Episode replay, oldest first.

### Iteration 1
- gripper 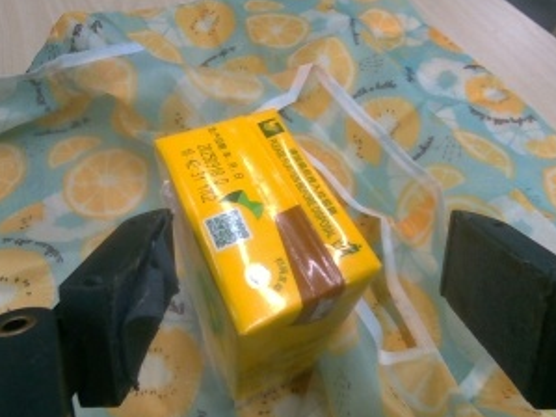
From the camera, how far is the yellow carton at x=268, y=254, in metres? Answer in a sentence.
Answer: The camera is separated from the yellow carton at x=268, y=254 by 0.102 m.

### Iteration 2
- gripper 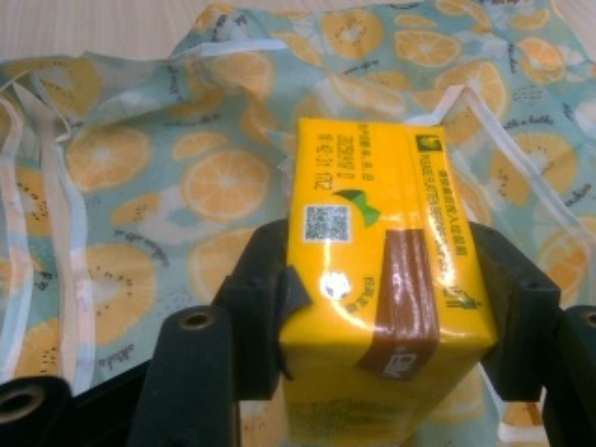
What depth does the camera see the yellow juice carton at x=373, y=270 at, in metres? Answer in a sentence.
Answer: From where the picture was taken, the yellow juice carton at x=373, y=270 is about 0.080 m away.

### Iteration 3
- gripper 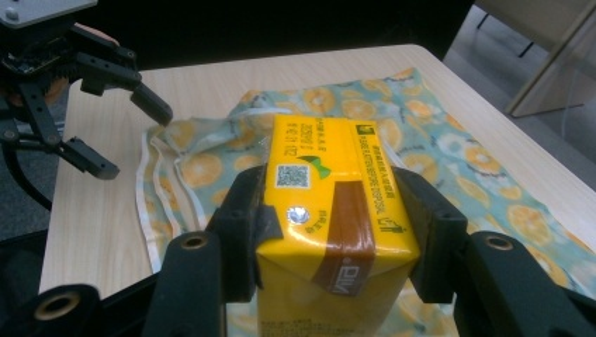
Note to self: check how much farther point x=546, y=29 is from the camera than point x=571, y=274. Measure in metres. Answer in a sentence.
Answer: Point x=546, y=29 is farther from the camera than point x=571, y=274 by 0.908 m.
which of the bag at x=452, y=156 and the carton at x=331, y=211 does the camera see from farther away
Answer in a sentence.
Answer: Comparing how far the bag at x=452, y=156 and the carton at x=331, y=211 are from the camera, the farther is the bag.
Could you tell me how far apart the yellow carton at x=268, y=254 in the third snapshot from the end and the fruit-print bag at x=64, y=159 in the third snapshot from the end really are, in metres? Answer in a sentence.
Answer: The distance separating the yellow carton at x=268, y=254 in the third snapshot from the end and the fruit-print bag at x=64, y=159 in the third snapshot from the end is roughly 0.195 m.
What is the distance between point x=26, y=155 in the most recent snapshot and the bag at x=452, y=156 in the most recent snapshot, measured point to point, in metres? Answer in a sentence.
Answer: As the crow flies, point x=26, y=155 in the most recent snapshot to the bag at x=452, y=156 in the most recent snapshot is 1.377 m.
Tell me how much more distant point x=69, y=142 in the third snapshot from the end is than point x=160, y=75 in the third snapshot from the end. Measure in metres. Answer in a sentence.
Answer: The camera's distance to point x=69, y=142 in the third snapshot from the end is greater than its distance to point x=160, y=75 in the third snapshot from the end by 0.037 m.
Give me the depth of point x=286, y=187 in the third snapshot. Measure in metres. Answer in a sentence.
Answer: Point x=286, y=187 in the third snapshot has a depth from the camera of 0.085 m.
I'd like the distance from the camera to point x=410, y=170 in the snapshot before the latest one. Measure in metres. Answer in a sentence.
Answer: By my estimate, point x=410, y=170 in the snapshot before the latest one is 0.098 m from the camera.
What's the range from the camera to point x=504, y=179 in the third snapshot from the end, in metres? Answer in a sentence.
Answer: The estimated depth of point x=504, y=179 in the third snapshot from the end from the camera is 0.238 m.
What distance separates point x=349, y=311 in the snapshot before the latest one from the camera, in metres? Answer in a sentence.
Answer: In camera coordinates, point x=349, y=311 in the snapshot before the latest one has a depth of 0.075 m.
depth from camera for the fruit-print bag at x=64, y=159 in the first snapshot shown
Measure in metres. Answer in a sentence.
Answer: Looking through the camera, the fruit-print bag at x=64, y=159 in the first snapshot shown is about 0.243 m away.
